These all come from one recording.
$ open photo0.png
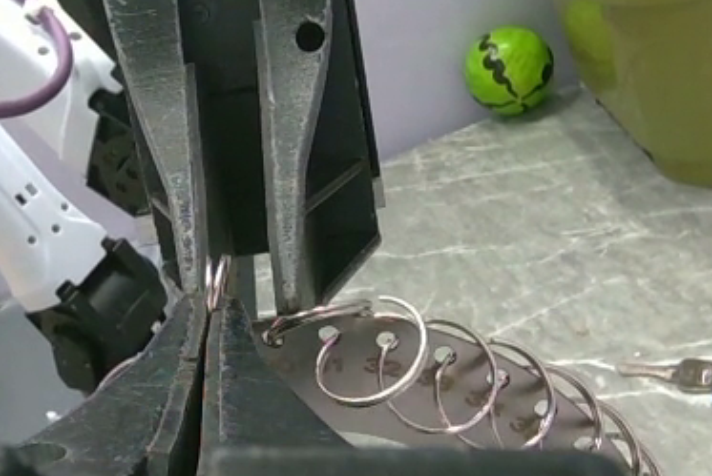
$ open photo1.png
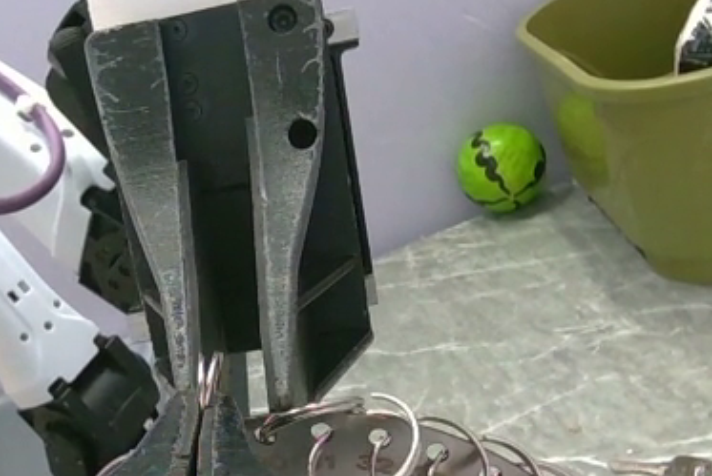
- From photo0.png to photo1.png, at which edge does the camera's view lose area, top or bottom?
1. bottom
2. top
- 1. bottom
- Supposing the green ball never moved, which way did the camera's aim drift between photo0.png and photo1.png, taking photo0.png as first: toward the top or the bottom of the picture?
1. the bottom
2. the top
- 2. the top
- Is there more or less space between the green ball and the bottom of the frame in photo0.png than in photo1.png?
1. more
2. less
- 1. more
